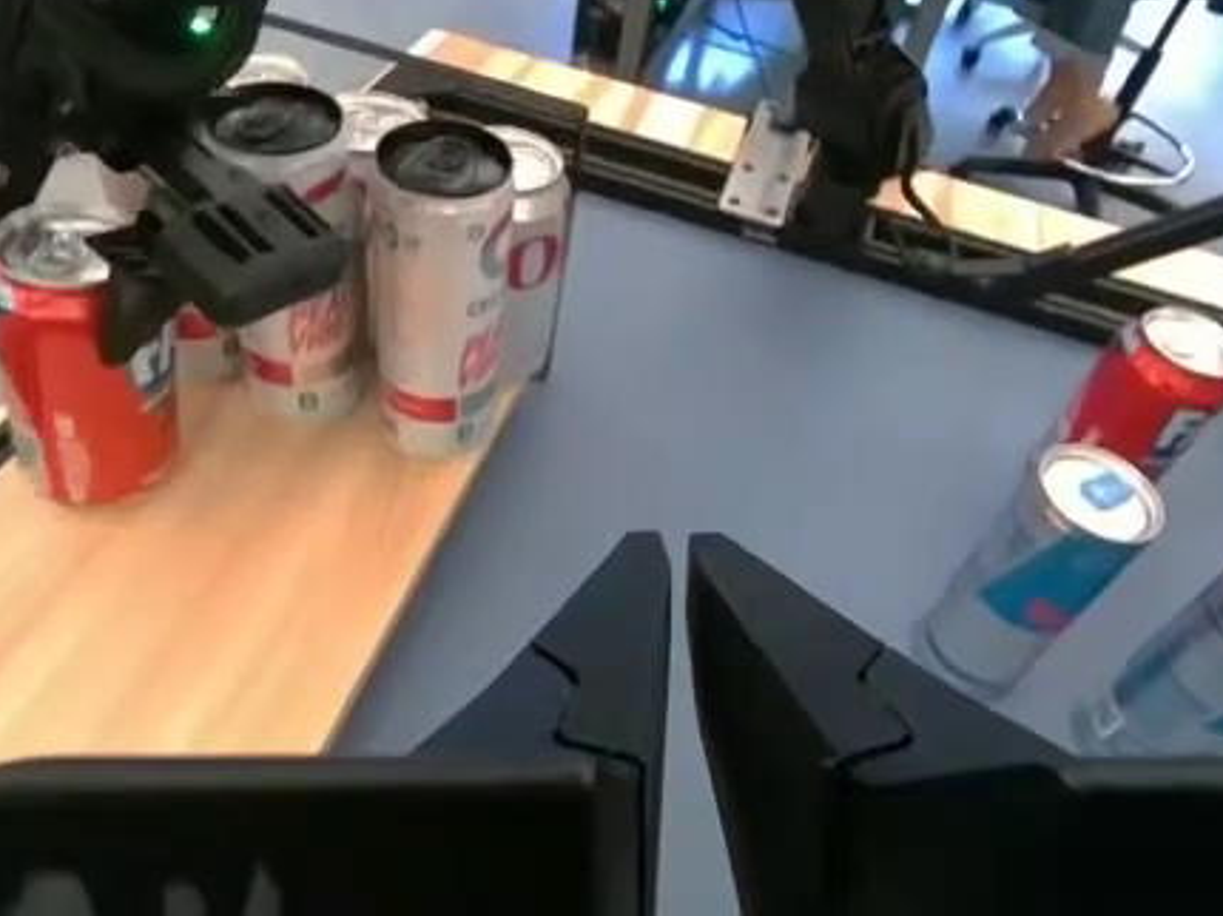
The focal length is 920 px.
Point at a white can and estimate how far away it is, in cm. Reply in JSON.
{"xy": [445, 194], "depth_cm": 36.3}
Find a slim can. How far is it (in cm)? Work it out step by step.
Position in the image: (1082, 519)
Endpoints: (993, 528), (1082, 612)
Size in the image = √((1082 - 993)² + (612 - 528)²) = 122 px
True size ≈ 5.0 cm
Distance = focal length × true size / size in the image = 920 × 5.0 / 122 = 37.7 cm
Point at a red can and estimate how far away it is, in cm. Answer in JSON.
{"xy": [98, 433], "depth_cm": 38.6}
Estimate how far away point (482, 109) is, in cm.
76.8
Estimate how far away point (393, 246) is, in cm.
37.9
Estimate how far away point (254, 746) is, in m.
0.350
